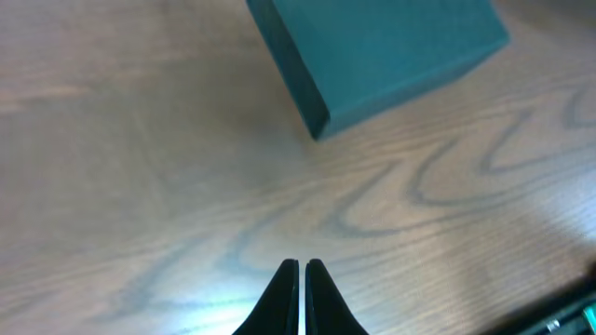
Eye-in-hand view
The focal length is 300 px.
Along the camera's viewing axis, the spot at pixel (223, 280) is 11.5in out.
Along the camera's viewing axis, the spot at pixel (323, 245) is 12.2in out.
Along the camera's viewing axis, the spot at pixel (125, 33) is 12.7in out.
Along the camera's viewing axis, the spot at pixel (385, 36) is 10.5in out.
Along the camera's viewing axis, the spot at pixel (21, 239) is 10.9in out.
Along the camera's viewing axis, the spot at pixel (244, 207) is 12.1in out.
